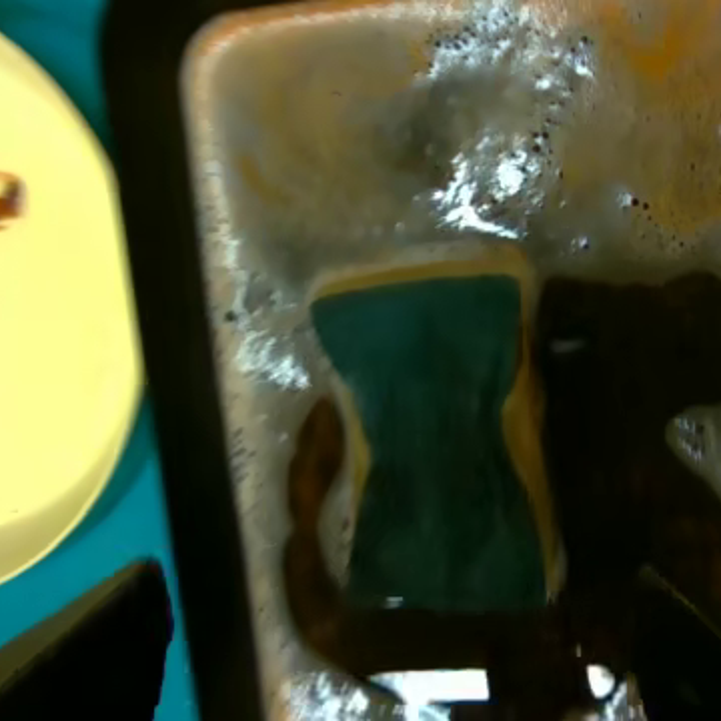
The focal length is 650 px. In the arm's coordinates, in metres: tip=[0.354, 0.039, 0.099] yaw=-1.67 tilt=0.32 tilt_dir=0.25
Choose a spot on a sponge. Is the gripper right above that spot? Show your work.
Sponge: pixel (433, 451)
Where the gripper would land: (429, 457)
Error right in the image ≈ 0.001 m
Error up in the image ≈ 0.002 m
Image right, in the arm's axes = (cos(yaw), sin(yaw)) = (cos(-1.67), sin(-1.67)) = (-0.099, -0.995)
Image up, in the arm's axes = (-sin(yaw), cos(yaw)) = (0.995, -0.099)
Move = error right × image right + error up × image up = 0.001 × (-0.099, -0.995) + 0.002 × (0.995, -0.099) = (0.002, -0.001) m
Target = tip + move = (0.354, 0.039) + (0.002, -0.001) = (0.356, 0.038) m
Distance to move = √(0.002² + (-0.001)²) = 0.002 m
Lined up (within 0.02 m)? 0.002 < 0.02, so yes
